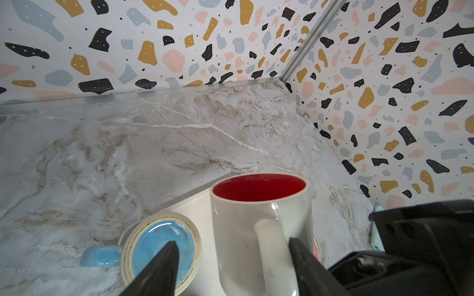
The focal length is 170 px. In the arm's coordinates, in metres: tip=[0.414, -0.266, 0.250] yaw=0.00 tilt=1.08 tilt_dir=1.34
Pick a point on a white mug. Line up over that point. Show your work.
White mug: pixel (258, 212)
Spot straight below the gripper: (216, 252)
Offset right in the image ~ 0.013 m
Offset up in the image ~ 0.018 m
Image right, in the arm's axes = (cos(yaw), sin(yaw)) = (cos(0.00), sin(0.00)) = (1.000, 0.000)
Image up, in the arm's axes = (-sin(yaw), cos(yaw)) = (0.000, 1.000)
Move = offset right * image right + offset up * image up = 0.013 * (1.000, 0.000) + 0.018 * (0.000, 1.000) = (0.013, 0.018) m
Goal = tip + move = (0.414, -0.266) + (0.013, 0.018) = (0.427, -0.248) m
Length of the move = sqrt(0.013**2 + 0.018**2) = 0.022 m
Lined up before moving (within 0.02 m)? 0.022 >= 0.02, so no
